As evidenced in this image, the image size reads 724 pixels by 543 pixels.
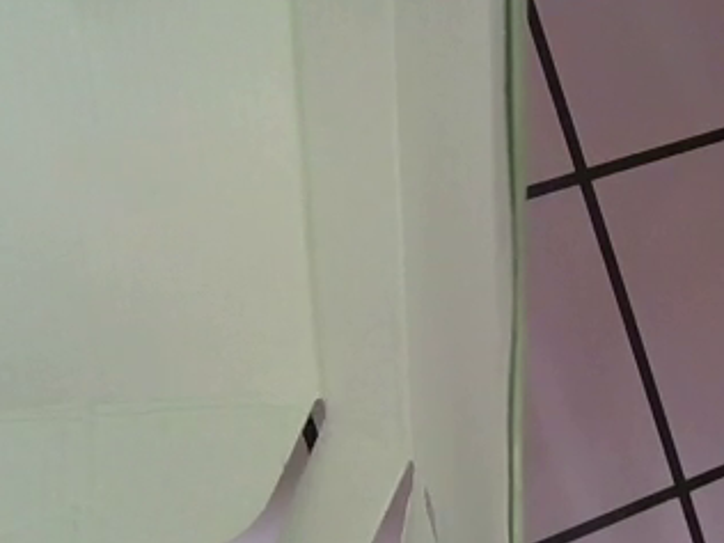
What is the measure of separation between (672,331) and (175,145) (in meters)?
0.152

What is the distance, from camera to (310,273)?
24.6 centimetres

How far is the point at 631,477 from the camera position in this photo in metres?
0.261

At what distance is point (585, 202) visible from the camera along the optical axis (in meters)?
0.267

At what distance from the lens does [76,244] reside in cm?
24.2

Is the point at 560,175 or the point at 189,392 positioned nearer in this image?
the point at 189,392

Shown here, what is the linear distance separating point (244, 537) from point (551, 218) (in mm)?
125

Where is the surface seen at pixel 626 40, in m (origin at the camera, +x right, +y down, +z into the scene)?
(0.081, -0.071, 0.274)

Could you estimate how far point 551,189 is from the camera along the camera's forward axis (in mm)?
266

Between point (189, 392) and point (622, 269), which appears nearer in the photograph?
point (189, 392)

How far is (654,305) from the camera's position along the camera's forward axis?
0.877 feet

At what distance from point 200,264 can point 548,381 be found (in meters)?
0.103

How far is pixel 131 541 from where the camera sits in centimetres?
24.0

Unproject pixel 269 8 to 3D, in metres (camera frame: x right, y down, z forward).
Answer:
(-0.023, -0.069, 0.248)

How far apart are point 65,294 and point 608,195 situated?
15.4cm

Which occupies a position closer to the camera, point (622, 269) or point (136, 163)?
point (136, 163)

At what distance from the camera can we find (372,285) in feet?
0.778

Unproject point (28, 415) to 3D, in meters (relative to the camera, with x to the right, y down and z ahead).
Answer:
(-0.083, 0.037, 0.240)

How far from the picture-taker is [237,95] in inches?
9.70

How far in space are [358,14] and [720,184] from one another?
12.5 centimetres

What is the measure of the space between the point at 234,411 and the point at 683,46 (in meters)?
0.174
